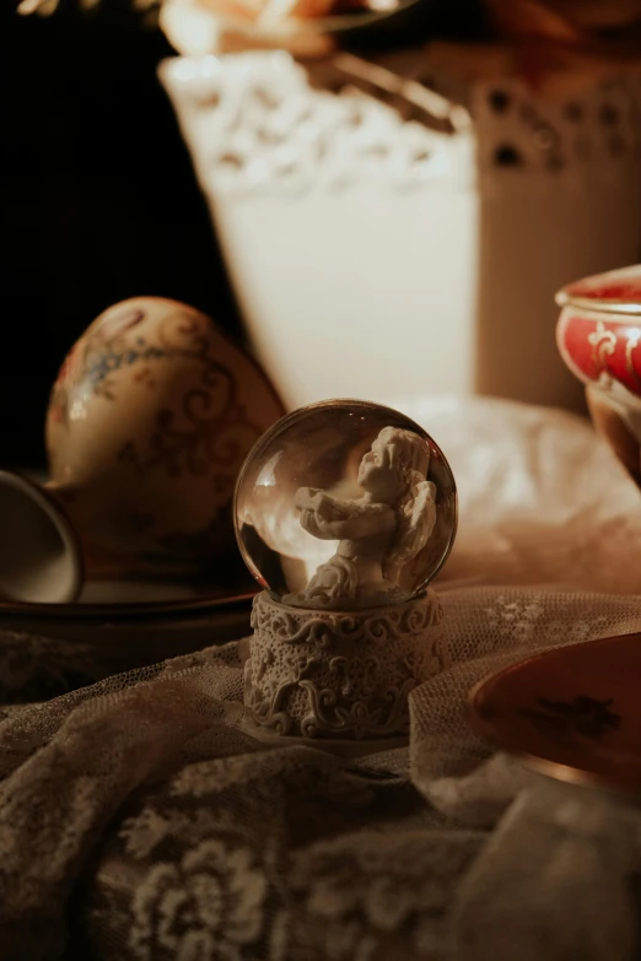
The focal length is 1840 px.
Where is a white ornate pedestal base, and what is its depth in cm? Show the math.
Location: (340, 668)
Endpoints: (247, 685), (446, 651)
Span in the image = √((446 − 247)² + (685 − 651)²) = 202 px
Real span ≈ 4.1 cm
Depth = focal length × real span ÷ span in the image = 1840 × 4.1 ÷ 202 = 37.3 cm
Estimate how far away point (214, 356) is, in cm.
50.3
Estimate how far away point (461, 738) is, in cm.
34.9
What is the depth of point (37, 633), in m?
0.424
